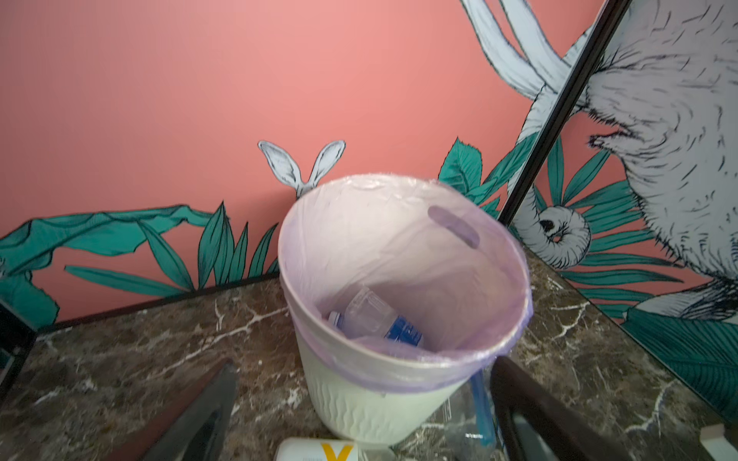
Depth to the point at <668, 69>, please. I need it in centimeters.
Roughly 50.6 centimeters
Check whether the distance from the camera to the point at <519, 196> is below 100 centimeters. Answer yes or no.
Yes
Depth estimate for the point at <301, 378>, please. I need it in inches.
Roughly 17.6 inches
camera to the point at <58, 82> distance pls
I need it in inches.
Roughly 12.8 inches
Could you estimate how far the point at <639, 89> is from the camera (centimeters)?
Roughly 54.8 centimeters
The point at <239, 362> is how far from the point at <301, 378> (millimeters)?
Roughly 114 millimeters
